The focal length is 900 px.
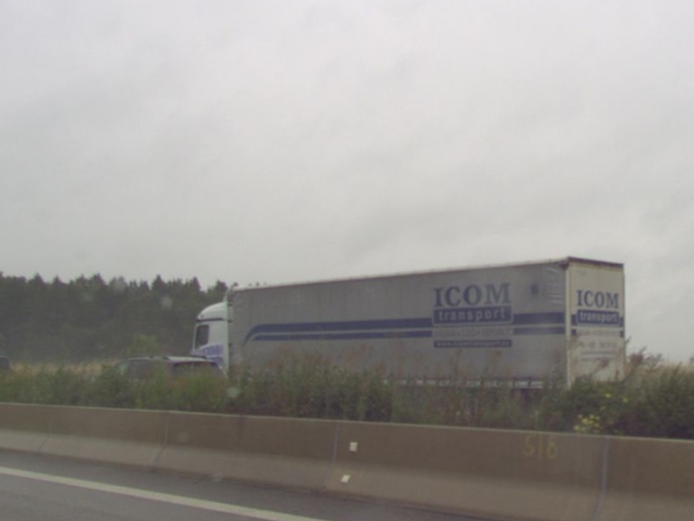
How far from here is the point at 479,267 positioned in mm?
22926

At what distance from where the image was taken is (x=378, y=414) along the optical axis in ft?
34.9

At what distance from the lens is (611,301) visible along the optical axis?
787 inches

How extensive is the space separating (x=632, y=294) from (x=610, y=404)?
12.0 metres

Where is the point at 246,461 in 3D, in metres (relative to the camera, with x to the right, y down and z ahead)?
(-1.20, 2.37, 11.00)

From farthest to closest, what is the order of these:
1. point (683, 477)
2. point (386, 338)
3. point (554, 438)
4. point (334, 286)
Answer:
1. point (334, 286)
2. point (386, 338)
3. point (554, 438)
4. point (683, 477)

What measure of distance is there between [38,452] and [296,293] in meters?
14.2

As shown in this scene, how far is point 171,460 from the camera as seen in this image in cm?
1205

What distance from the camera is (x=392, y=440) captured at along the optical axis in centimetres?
932

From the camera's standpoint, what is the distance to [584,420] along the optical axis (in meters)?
8.25

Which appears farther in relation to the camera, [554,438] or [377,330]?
[377,330]

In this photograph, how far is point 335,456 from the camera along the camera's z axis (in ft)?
32.5

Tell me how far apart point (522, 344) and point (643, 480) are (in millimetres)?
14689

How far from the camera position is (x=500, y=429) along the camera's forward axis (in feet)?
27.2

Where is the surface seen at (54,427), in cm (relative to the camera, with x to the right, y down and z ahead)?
(-464, 262, 1495)

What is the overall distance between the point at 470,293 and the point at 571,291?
123 inches

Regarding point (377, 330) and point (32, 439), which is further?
point (377, 330)

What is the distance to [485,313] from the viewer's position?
22.8 metres

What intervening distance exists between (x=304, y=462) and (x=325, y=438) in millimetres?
370

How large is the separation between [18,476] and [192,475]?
2560 millimetres

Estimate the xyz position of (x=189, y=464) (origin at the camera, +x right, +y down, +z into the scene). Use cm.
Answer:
(-200, 258, 1181)

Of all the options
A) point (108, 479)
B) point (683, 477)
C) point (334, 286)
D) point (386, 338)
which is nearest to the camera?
point (683, 477)

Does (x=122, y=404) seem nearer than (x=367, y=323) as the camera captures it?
Yes
